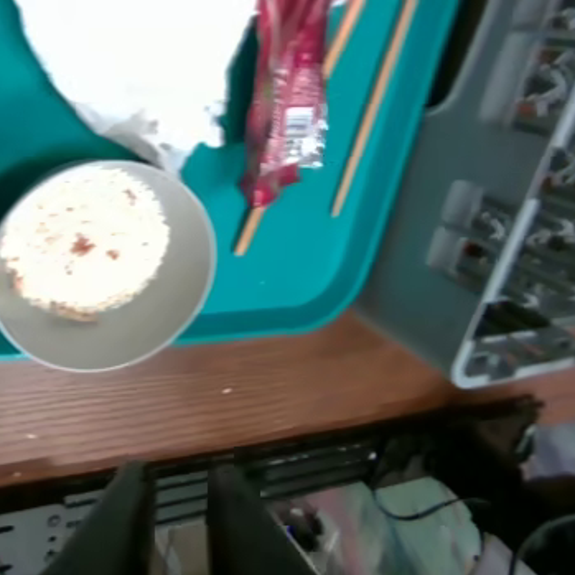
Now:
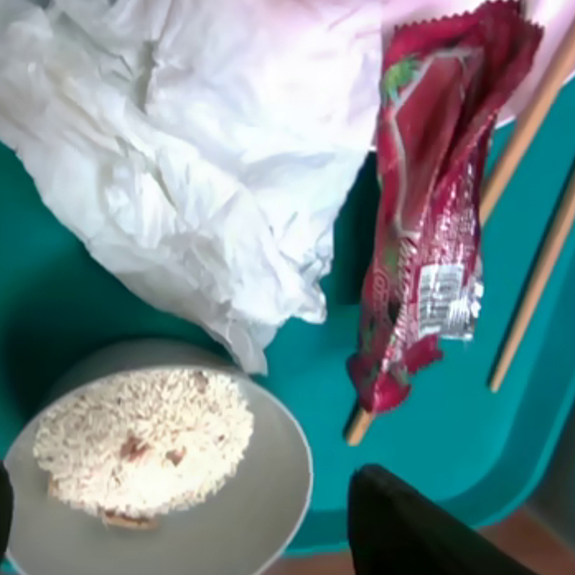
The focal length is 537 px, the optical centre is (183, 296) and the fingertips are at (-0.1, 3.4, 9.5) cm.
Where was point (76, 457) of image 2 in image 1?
[37, 255]
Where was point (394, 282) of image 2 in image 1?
[269, 108]
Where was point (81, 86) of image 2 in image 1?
out of view
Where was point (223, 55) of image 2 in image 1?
out of view
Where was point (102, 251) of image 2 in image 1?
[63, 80]
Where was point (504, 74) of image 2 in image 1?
out of view
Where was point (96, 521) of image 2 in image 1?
[50, 315]
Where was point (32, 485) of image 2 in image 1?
[1, 283]
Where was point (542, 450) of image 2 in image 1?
[365, 259]
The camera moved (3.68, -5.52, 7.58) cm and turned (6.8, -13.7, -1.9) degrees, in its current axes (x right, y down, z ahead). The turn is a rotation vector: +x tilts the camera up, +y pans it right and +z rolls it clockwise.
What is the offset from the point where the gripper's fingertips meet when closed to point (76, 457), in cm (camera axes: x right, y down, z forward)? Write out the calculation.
In image 1: (37, 255)
Lens distortion: small
With the camera's turn undone = (37, 255) rotated by (-6.8, 13.7, 1.9) degrees = (169, 317)
Parallax in y = 317 − 457 = -140 px
Pixels from centre = 317 − 296 = 21 px
Depth = (focal length × move down − pixels from centre × move ahead) ÷ parallax = (537 × (-5.52) − 21 × 7.58) ÷ (-140) = (-2964.24 − 159.18) ÷ (-140) = -3123.42 ÷ (-140) = 22.3 cm
Right of the camera = (x − centre x) × depth ÷ focal length = (76 − 183) × 22.3 ÷ 537 = -4.4 cm
Down from the camera = (y − centre y) × depth ÷ focal length = (457 − 296) × 22.3 ÷ 537 = 6.7 cm
From the fingertips = (right, down, depth) − fingertips = (-4.4, 6.7, 22.3) − (-0.1, 3.4, 9.5) = (-4.3, 3.3, 12.8) cm
Is that point where the fingertips would close? no
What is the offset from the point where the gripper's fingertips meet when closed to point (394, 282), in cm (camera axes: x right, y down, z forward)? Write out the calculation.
In image 1: (269, 108)
Lens distortion: small
With the camera's turn undone = (269, 108) rotated by (-6.8, 13.7, 1.9) degrees = (409, 172)
Parallax in y = 172 − 282 = -110 px
Pixels from centre = 172 − 296 = -124 px
Depth = (focal length × move down − pixels from centre × move ahead) ÷ parallax = (537 × (-5.52) − (-124) × 7.58) ÷ (-110) = (-2964.24 − (-939.92)) ÷ (-110) = -2024.32 ÷ (-110) = 18.4 cm
Right of the camera = (x − centre x) × depth ÷ focal length = (394 − 183) × 18.4 ÷ 537 = 7.2 cm
Down from the camera = (y − centre y) × depth ÷ focal length = (282 − 296) × 18.4 ÷ 537 = -0.5 cm
From the fingertips = (right, down, depth) − fingertips = (7.2, -0.5, 18.4) − (-0.1, 3.4, 9.5) = (7.3, -3.9, 8.9) cm
Is that point where the fingertips would close? no
